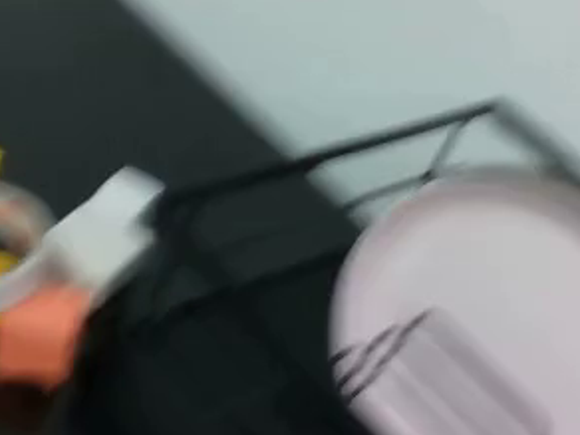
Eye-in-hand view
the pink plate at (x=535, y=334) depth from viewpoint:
0.600 m
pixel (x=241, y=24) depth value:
0.886 m
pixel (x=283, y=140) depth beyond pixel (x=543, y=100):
0.144 m
